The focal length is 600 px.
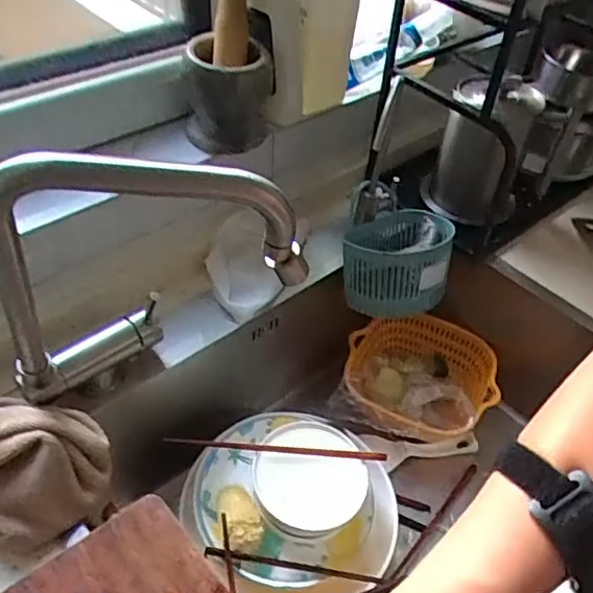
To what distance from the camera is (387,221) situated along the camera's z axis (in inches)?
33.23

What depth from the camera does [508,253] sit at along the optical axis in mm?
849

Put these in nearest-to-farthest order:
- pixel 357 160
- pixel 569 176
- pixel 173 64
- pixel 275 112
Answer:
pixel 173 64, pixel 275 112, pixel 357 160, pixel 569 176

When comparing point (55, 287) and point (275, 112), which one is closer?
point (55, 287)

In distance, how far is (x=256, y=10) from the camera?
25.82 inches

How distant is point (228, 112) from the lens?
655 mm

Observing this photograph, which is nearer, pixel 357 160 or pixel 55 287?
pixel 55 287

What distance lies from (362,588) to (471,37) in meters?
0.74

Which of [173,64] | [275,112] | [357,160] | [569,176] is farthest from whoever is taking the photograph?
[569,176]

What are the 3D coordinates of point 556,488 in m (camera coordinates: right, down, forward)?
(0.135, 0.099, 0.312)

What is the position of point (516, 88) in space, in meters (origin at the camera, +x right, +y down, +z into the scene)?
(0.287, -0.272, 0.787)

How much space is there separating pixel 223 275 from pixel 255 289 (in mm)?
44

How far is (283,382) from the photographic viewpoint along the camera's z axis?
3.065ft

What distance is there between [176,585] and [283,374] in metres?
0.46

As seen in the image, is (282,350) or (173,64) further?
(282,350)

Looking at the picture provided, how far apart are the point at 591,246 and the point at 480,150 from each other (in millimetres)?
205

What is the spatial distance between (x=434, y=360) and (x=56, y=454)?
596mm

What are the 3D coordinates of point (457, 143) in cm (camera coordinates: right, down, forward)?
(22.9, -21.8, 85.8)

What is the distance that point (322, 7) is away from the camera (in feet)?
2.16

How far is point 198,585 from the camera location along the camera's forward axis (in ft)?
1.61

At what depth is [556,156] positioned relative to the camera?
910 mm

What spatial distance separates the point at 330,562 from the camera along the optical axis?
67.3cm

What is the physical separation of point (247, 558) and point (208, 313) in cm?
41.0
